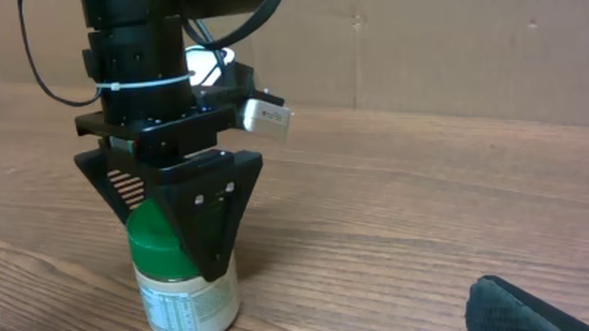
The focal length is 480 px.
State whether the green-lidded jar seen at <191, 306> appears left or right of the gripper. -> left
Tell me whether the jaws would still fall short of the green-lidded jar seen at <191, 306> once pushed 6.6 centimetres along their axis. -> yes
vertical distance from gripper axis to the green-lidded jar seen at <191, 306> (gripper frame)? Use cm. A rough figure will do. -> down 16 centimetres
